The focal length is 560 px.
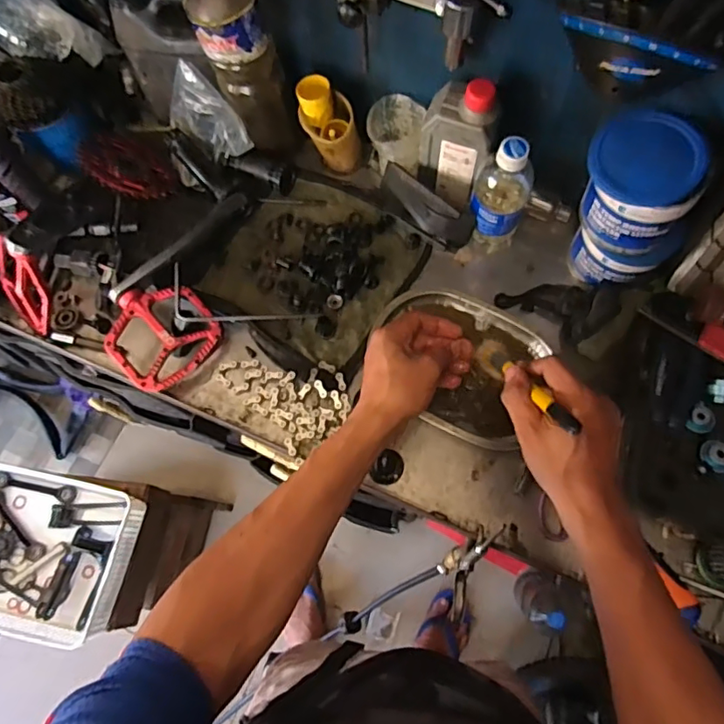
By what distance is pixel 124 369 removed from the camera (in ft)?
2.06

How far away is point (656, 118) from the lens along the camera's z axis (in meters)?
0.51

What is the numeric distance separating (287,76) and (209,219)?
194 millimetres

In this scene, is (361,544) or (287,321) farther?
(361,544)

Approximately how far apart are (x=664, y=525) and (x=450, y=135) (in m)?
0.47

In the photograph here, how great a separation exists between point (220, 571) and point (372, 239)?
1.417ft

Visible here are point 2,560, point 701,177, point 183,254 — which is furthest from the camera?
point 2,560

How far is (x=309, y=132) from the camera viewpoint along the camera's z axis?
0.68 m

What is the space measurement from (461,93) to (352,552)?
1.15 m

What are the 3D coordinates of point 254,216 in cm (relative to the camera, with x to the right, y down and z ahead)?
(-13.8, -19.0, 72.3)

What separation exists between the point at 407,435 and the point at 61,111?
0.57m

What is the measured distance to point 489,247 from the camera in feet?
2.28

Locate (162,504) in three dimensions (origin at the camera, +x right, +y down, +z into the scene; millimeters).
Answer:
(-388, 277, 1125)

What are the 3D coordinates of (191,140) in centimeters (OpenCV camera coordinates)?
(-21.6, -28.4, 71.0)

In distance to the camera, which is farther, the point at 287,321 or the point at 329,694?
the point at 287,321

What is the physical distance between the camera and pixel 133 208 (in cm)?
71.5

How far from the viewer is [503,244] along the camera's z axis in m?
0.69

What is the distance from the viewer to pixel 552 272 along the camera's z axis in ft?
2.24

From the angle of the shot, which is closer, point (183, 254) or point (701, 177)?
point (701, 177)

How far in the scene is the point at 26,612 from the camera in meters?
1.03

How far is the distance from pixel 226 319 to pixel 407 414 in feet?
0.92

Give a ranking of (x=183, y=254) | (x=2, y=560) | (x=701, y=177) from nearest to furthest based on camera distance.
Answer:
(x=701, y=177) < (x=183, y=254) < (x=2, y=560)

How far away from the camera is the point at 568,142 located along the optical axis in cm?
60.7
